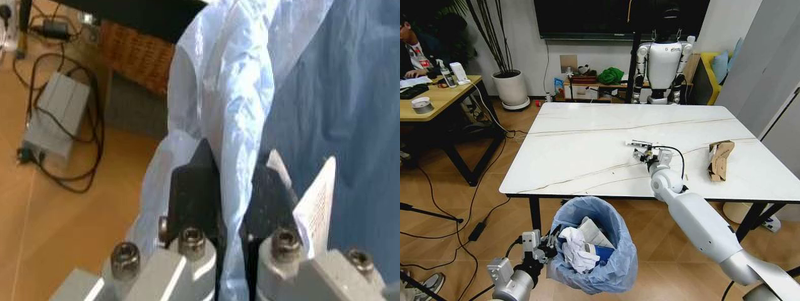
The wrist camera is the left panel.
farther of point (360, 78) and the power adapter at (57, 116)	the power adapter at (57, 116)
depth reading for point (85, 231)	92.3 cm
point (24, 79) depth beyond point (252, 2)	95.7 cm
the crinkled light blue bag at (378, 116) camera depth	22.2 cm
d(point (24, 79), the power adapter at (57, 116))	19.1 cm
